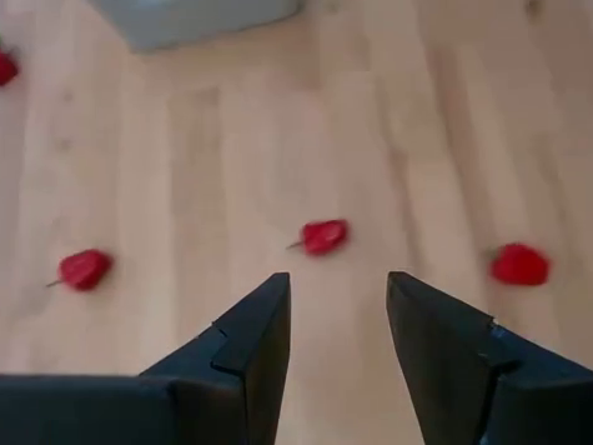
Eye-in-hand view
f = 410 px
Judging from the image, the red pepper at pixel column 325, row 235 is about 3.5 centimeters long.
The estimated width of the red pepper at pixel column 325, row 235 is 2.4 centimeters.
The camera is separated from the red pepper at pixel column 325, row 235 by 29.7 centimeters.
